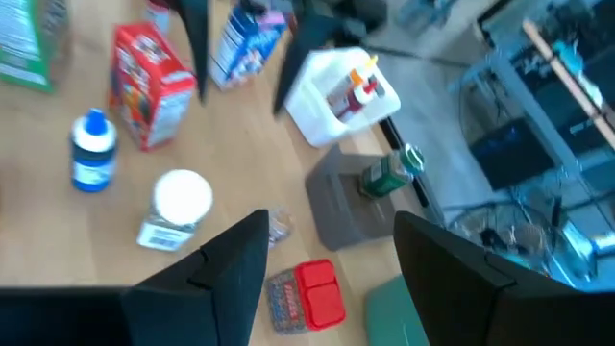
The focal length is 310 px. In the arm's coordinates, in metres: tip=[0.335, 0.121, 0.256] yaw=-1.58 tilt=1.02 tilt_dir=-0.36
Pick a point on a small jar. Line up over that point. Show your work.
Small jar: pixel (183, 198)
Where the gripper would land: (182, 317)
Error right in the picture ≈ -0.036 m
Error up in the picture ≈ 0.075 m
Picture right, in the arm's axes = (cos(yaw), sin(yaw)) = (cos(-1.58), sin(-1.58)) = (-0.009, -1.000)
Picture up, in the arm's axes = (-sin(yaw), cos(yaw)) = (1.000, -0.009)
Move = error right × picture right + error up × picture up = -0.036 × (-0.009, -1.000) + 0.075 × (1.000, -0.009) = (0.075, 0.035) m
Target = tip + move = (0.335, 0.121) + (0.075, 0.035) = (0.410, 0.156) m
Distance to move = √(0.075² + 0.035²) = 0.083 m
Already lined up (within 0.02 m)? 0.083 ≥ 0.02, so no
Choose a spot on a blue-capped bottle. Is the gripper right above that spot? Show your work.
Blue-capped bottle: pixel (94, 135)
Where the gripper would land: (182, 317)
Error right in the picture ≈ -0.113 m
Error up in the picture ≈ 0.116 m
Picture right, in the arm's axes = (cos(yaw), sin(yaw)) = (cos(-1.58), sin(-1.58)) = (-0.009, -1.000)
Picture up, in the arm's axes = (-sin(yaw), cos(yaw)) = (1.000, -0.009)
Move = error right × picture right + error up × picture up = -0.113 × (-0.009, -1.000) + 0.116 × (1.000, -0.009) = (0.117, 0.112) m
Target = tip + move = (0.335, 0.121) + (0.117, 0.112) = (0.452, 0.233) m
Distance to move = √(0.117² + 0.112²) = 0.162 m
Lined up (within 0.02 m)? 0.162 ≥ 0.02, so no
